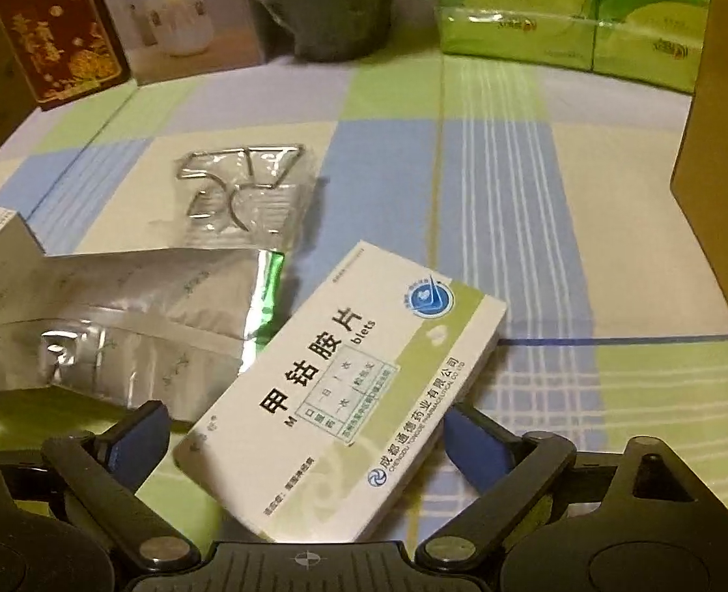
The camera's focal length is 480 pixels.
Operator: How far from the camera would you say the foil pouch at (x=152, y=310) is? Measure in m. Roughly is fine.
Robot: about 0.18m
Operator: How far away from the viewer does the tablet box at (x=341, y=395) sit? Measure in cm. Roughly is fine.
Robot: about 13cm
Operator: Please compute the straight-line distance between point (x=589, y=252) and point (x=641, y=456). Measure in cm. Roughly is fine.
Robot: about 17cm
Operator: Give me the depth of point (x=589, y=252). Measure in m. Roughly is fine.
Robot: about 0.23m
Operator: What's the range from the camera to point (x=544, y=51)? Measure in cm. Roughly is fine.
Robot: about 34cm
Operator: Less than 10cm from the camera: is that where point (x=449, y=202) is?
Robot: no
